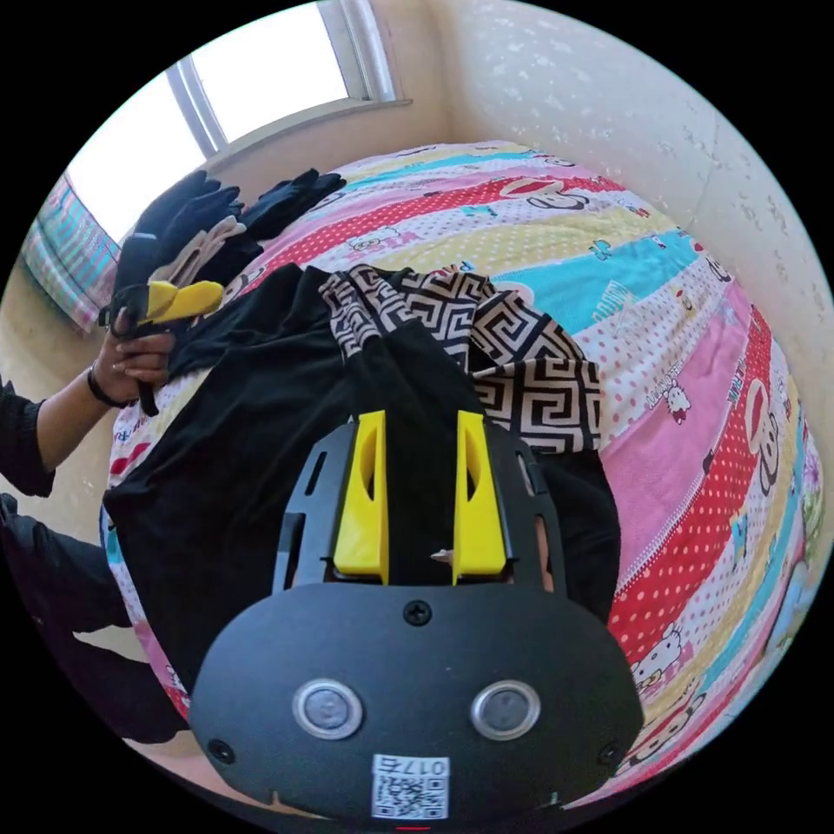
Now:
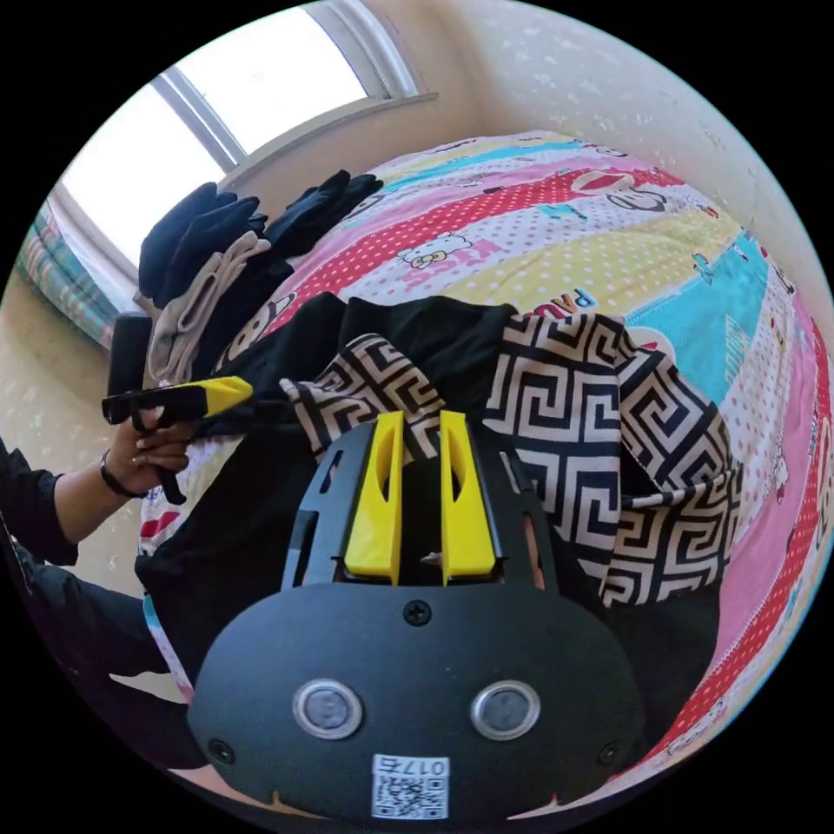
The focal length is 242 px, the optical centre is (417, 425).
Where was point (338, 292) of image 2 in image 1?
[299, 264]
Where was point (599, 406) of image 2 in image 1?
[459, 318]
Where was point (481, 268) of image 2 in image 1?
[401, 250]
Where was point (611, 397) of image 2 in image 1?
[467, 314]
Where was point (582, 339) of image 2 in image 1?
[455, 285]
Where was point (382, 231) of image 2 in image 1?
[338, 223]
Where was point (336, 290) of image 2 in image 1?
[298, 263]
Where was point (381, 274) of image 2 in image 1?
[332, 254]
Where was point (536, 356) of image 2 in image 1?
[422, 293]
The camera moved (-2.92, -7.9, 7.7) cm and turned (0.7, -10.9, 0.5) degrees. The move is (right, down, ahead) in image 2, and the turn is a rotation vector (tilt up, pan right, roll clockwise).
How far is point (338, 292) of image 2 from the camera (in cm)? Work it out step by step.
In image 1: (299, 264)
Lens distortion: too large to triangulate
Depth ≈ 24.3 cm
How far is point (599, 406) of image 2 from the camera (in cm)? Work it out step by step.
In image 1: (459, 318)
Lens distortion: too large to triangulate
Depth ≈ 11.0 cm
